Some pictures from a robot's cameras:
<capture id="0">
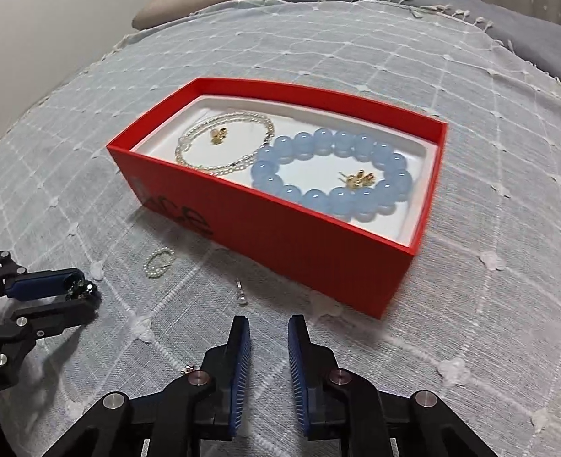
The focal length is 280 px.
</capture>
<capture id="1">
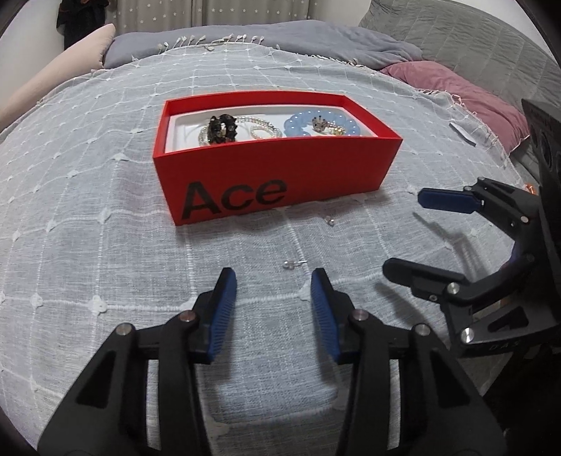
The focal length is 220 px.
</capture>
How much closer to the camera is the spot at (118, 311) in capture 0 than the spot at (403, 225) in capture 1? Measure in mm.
24 millimeters
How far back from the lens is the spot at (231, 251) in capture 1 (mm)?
134 millimeters
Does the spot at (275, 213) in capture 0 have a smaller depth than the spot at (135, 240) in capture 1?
Yes
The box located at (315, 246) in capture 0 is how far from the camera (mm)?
107 millimeters
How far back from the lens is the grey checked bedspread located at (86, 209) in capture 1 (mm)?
130 millimeters
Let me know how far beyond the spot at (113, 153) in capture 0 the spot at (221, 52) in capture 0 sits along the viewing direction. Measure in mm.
241 millimeters
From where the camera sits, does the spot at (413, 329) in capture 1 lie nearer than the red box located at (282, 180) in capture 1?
Yes
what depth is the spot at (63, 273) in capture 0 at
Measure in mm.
145 millimeters
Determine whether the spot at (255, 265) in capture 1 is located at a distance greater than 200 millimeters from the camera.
No
